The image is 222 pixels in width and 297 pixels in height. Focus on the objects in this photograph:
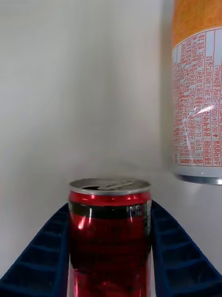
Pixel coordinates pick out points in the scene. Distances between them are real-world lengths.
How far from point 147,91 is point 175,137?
1.98 inches

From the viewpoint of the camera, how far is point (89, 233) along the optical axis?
0.100 metres

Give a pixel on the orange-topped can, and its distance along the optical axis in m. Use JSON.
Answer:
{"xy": [198, 93], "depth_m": 0.105}

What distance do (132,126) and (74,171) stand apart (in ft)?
0.193

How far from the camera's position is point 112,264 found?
0.318ft

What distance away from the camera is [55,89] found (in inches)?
5.72

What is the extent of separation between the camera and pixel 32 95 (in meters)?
0.145

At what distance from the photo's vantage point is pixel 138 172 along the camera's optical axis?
0.478 feet

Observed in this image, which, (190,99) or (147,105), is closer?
(190,99)

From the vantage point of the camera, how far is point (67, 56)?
5.76 inches

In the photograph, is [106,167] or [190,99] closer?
[190,99]

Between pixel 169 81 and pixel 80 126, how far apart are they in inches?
3.19

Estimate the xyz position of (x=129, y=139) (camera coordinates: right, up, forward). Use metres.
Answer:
(0.016, 0.008, 0.146)

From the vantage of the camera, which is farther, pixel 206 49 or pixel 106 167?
pixel 106 167

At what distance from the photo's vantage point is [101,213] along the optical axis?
0.100m

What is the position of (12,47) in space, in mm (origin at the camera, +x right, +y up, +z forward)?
(-79, 81, 145)

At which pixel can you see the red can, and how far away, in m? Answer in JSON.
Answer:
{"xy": [110, 232], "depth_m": 0.099}

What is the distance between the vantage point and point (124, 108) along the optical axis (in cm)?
14.7
